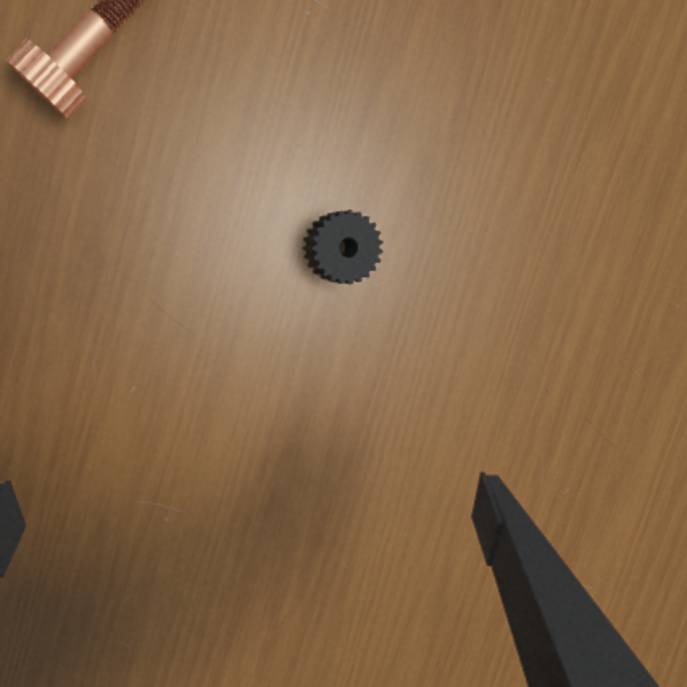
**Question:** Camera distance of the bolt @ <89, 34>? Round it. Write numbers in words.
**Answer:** Sixteen centimetres

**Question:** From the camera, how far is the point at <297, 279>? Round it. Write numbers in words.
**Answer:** Twenty centimetres

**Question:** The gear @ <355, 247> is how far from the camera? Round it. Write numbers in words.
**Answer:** Nineteen centimetres

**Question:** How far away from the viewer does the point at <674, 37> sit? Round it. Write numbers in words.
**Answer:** Twenty-three centimetres

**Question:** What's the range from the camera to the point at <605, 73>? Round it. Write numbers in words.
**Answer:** Twenty-two centimetres

